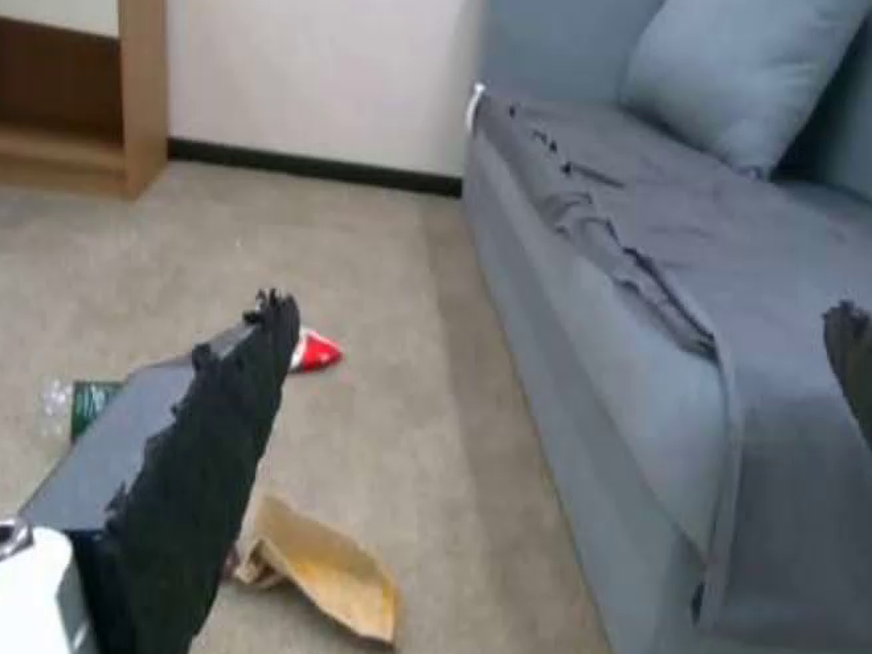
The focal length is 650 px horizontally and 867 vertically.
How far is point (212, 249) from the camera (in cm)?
136.5
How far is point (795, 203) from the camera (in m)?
1.100
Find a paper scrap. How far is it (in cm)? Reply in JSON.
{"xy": [324, 565], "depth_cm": 68.5}
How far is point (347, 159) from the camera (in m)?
1.883
